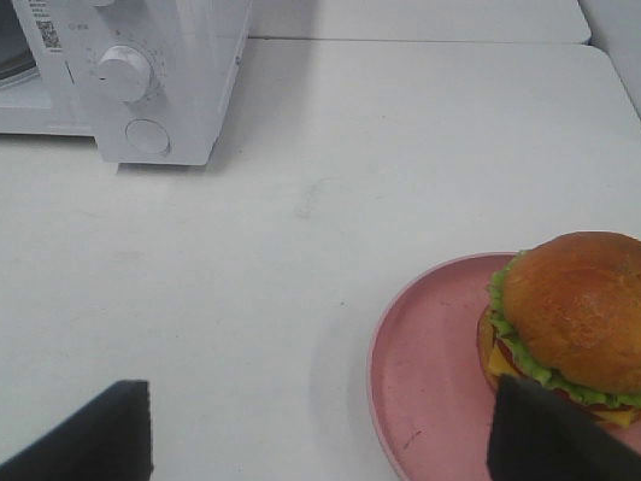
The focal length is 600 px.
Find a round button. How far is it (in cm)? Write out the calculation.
Location: (147, 135)
Opposite edges: (127, 136), (168, 136)
Span in the image = 168 - 127 = 41 px
Real span ≈ 3.4 cm
Depth = focal length * real span / span in the image = 600 * 3.4 / 41 = 49.8 cm
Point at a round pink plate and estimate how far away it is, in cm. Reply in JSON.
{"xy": [431, 398], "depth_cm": 38.8}
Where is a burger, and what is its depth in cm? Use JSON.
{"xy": [592, 316], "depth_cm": 32.1}
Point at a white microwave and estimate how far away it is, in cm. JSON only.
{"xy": [134, 75], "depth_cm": 44.0}
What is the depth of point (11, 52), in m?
0.568
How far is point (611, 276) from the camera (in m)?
0.324
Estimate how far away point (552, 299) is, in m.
0.336
